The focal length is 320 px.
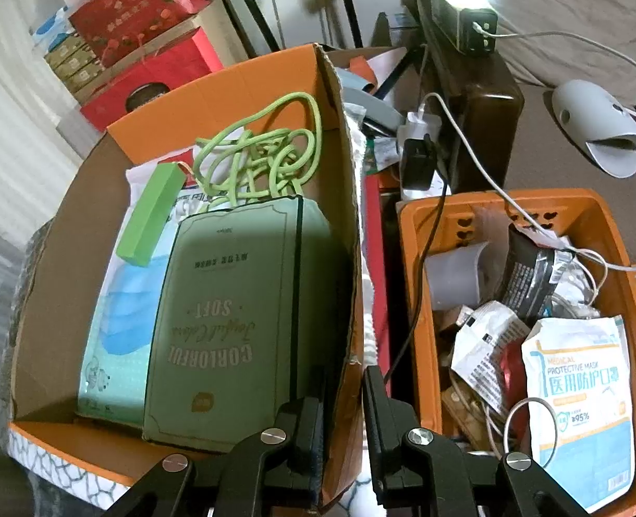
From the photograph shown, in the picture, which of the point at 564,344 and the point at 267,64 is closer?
the point at 564,344

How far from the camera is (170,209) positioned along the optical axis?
26.4 cm

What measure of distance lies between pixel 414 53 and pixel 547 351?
0.65m

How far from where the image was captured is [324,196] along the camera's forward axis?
0.827ft

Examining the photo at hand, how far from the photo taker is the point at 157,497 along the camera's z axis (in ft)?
0.17

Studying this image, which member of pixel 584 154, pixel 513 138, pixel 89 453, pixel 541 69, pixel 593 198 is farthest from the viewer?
pixel 541 69

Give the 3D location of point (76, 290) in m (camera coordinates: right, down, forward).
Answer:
(-0.216, 0.021, 0.227)

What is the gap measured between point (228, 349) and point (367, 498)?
0.12 meters

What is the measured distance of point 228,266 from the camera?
14.5cm

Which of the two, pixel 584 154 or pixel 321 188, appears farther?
pixel 584 154

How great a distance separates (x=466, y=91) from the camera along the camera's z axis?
31.8 centimetres

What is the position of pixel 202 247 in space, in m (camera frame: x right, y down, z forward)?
(-0.059, -0.006, 0.157)

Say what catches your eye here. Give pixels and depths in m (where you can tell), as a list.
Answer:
- brown sofa [558,165]: 0.418 m
- green notebook [240,321]: 0.129 m
- coiled green cable [255,155]
- small green box [151,212]: 0.247 m

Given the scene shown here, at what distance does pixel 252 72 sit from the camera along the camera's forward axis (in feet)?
0.79

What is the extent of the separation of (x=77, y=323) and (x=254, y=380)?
21.7 centimetres

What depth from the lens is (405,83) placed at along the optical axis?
570 millimetres

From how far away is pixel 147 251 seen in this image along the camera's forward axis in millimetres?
245

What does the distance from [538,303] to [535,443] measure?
0.12m
